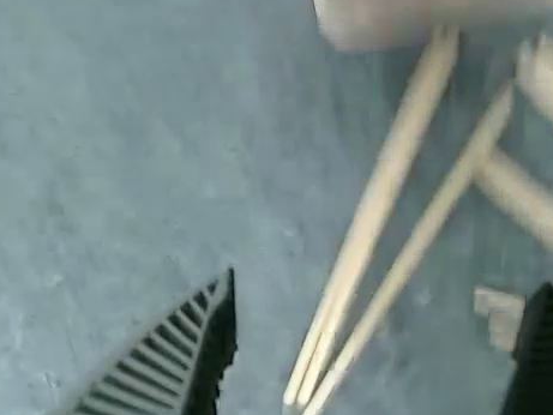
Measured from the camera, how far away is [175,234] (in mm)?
260

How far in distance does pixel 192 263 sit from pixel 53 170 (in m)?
0.08

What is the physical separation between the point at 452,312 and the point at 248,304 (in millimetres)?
94

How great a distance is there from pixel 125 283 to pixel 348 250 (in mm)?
109

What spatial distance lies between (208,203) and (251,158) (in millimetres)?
29

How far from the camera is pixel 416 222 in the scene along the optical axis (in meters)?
0.24

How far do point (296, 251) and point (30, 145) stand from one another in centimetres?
13.9

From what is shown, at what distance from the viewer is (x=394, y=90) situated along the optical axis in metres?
0.24

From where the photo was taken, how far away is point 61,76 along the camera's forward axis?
10.49 inches

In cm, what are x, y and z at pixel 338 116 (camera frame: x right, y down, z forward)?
(2.8, -4.1, 24.7)

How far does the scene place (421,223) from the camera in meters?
0.24

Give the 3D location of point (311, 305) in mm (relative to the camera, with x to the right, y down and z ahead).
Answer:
(16, 46, 251)

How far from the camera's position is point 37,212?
269mm

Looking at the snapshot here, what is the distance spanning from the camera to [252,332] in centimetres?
25.6

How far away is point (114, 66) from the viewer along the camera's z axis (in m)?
0.26

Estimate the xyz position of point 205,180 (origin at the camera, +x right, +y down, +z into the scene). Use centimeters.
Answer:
(-3.3, -1.3, 25.7)

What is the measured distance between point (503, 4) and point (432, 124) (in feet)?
0.19

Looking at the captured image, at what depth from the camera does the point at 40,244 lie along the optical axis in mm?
269
